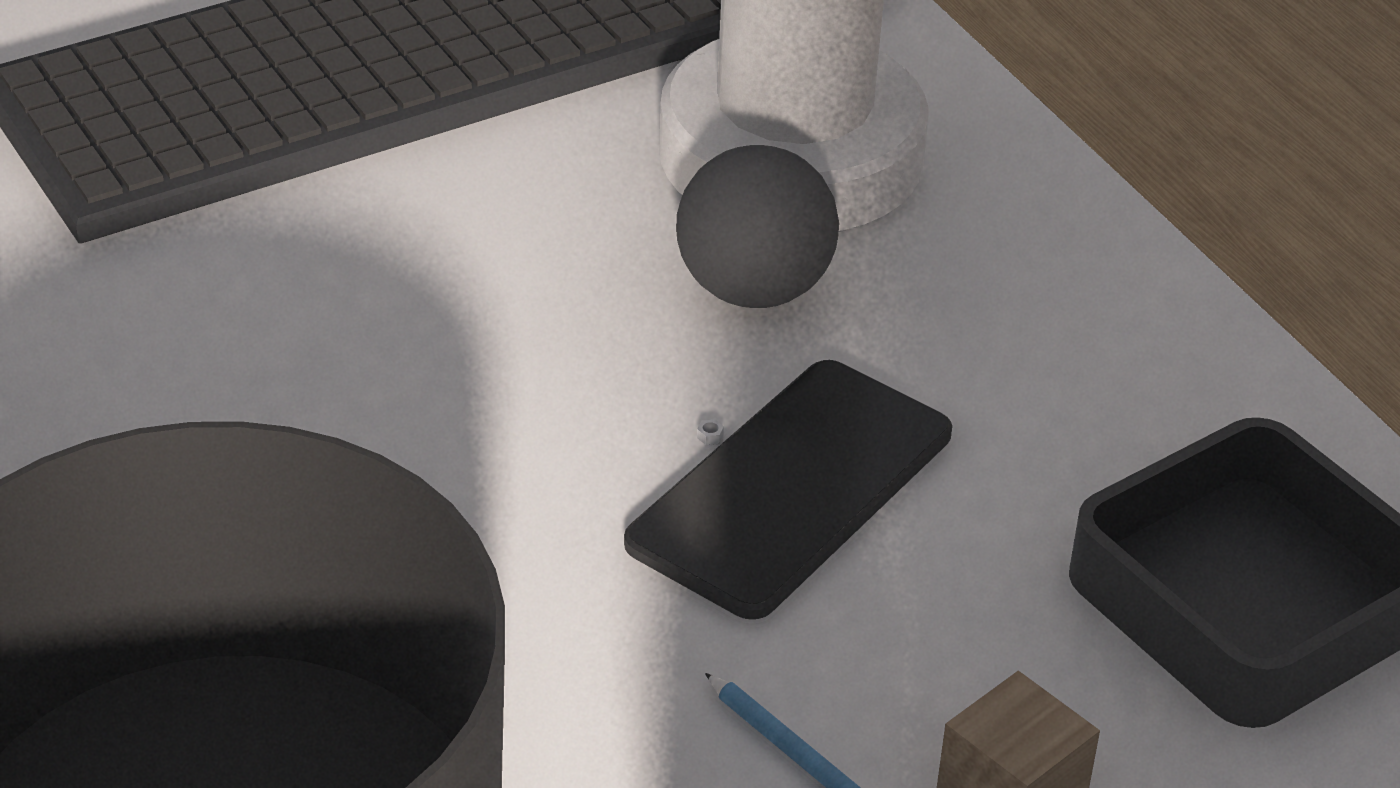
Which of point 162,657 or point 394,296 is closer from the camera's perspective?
point 162,657

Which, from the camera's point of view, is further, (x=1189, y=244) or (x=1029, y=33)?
(x=1029, y=33)

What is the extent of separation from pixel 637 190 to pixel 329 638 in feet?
1.052

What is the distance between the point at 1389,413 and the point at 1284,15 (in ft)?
1.952

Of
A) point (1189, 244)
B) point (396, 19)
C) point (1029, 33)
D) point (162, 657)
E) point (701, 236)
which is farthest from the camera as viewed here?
point (1029, 33)

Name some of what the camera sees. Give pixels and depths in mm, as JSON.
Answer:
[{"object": "ball", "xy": [757, 226], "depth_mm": 1165}, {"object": "tray", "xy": [1246, 569], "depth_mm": 1098}]

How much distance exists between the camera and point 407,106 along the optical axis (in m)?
1.290

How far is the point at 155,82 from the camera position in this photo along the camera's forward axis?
1293 millimetres

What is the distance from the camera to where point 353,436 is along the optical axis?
114.2 centimetres

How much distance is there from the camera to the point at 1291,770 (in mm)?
1025

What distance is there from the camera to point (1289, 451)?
3.662 ft

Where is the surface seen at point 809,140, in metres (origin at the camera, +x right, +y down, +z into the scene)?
(0.048, -0.112, 1.244)

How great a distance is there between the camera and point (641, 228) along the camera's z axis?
125.2 cm

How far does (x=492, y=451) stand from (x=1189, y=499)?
279 millimetres

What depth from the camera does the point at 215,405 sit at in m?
1.153

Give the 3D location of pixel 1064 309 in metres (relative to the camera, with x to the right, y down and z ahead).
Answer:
(0.158, -0.037, 1.220)

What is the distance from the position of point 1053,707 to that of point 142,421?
395 millimetres

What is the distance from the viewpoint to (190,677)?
1.034 metres
